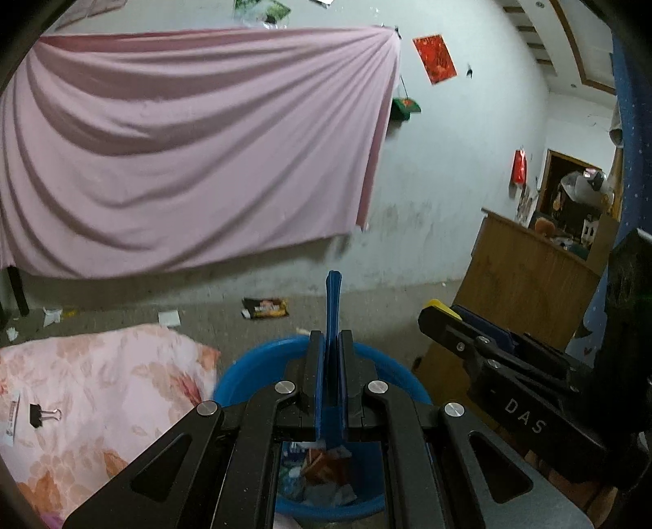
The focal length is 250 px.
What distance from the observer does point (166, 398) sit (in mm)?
182

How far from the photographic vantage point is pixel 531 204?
7.814ft

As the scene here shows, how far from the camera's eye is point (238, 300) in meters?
1.176

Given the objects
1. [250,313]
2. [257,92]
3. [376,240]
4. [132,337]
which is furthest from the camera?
[376,240]

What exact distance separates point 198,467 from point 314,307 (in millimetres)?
1251

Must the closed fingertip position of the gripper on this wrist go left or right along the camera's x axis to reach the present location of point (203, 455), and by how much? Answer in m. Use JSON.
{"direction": "left", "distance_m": 0.032}

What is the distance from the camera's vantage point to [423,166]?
1.320 meters

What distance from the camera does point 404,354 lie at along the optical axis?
1.097 m

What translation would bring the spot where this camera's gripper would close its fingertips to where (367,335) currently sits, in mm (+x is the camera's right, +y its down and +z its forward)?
(194, 259, 1045)

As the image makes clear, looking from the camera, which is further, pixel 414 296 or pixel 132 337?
pixel 414 296

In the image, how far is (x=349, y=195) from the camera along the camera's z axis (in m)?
1.090

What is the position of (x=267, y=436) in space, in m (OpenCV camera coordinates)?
(-0.016, 0.044, 0.057)

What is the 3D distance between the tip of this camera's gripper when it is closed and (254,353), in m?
0.228

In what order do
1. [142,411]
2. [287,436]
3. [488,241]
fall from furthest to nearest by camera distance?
[488,241] > [142,411] > [287,436]

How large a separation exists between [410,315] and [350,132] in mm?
1052

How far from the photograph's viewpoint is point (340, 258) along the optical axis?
135.7 cm

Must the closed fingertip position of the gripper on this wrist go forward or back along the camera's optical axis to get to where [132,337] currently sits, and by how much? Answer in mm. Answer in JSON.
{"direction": "forward", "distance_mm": 91}

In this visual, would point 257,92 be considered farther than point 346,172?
No

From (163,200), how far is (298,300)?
2.722ft

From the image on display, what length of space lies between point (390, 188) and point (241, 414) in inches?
54.19

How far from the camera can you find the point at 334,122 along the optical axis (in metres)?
0.916

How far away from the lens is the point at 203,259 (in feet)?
2.969

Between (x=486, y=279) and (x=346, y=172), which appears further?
(x=346, y=172)

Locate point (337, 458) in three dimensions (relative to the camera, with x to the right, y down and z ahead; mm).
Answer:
(20, 360, 394)

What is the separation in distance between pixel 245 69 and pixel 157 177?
20.33 inches

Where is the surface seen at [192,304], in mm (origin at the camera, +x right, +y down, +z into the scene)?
(-635, 141, 1053)

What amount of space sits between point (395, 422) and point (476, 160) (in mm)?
2073
